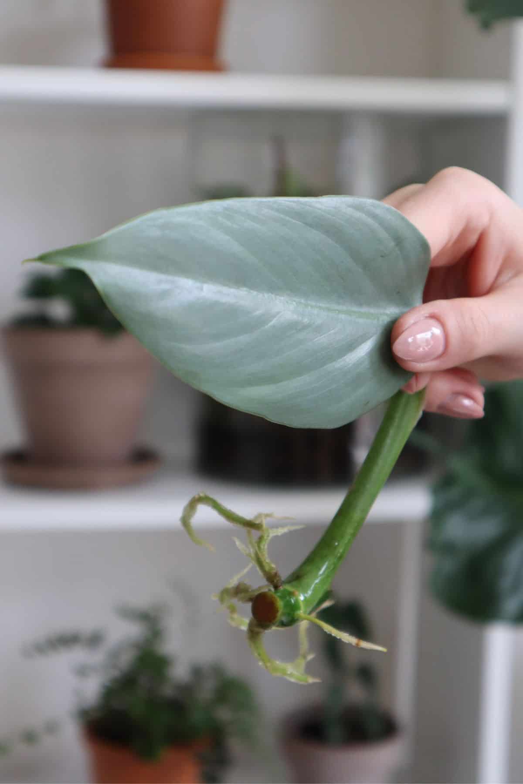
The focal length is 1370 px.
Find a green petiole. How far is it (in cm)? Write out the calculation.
Position in the image: (323, 555)
Edges: (248, 637), (419, 393)
Size in pixels = sqrt((419 - 248)^2 + (637 - 393)^2) = 298 px
True size: about 7.3 cm
Depth = focal length * true size / size in pixels = 1370 * 7.3 / 298 = 33.6 cm
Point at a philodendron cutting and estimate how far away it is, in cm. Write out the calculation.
Position in the image: (276, 349)
Edges: (242, 200), (312, 678)
Size in pixels = sqrt((312 - 242)^2 + (678 - 200)^2) = 483 px
True size: about 11.5 cm
Depth = focal length * true size / size in pixels = 1370 * 11.5 / 483 = 32.6 cm
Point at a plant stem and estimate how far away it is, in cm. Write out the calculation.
Position in the image: (350, 510)
Edges: (286, 623), (422, 390)
Size in pixels = sqrt((422 - 286)^2 + (623 - 390)^2) = 270 px
True size: about 6.7 cm
Depth = focal length * true size / size in pixels = 1370 * 6.7 / 270 = 34.0 cm
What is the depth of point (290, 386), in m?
0.333
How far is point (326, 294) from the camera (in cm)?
33.4
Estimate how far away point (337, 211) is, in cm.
33.1
